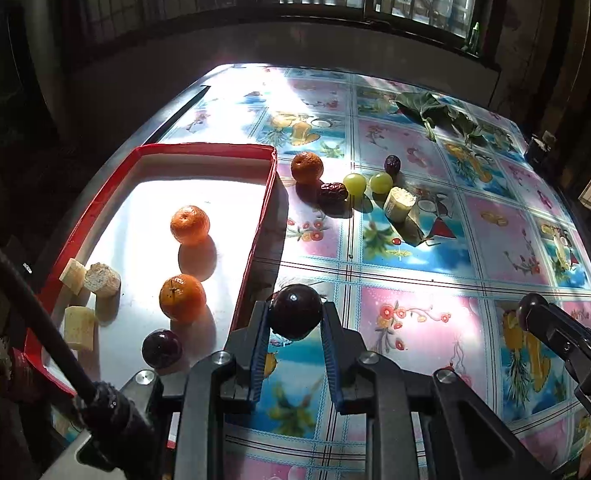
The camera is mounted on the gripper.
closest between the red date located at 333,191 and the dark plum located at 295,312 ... The dark plum.
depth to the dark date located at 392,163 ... 28.6 centimeters.
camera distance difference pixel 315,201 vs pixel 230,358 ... 19.3 centimeters.
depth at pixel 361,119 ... 39.0 centimeters.
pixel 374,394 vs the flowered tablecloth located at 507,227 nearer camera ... Pixel 374,394.
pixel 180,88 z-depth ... 120.0 centimeters.
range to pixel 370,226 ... 25.0 centimeters.
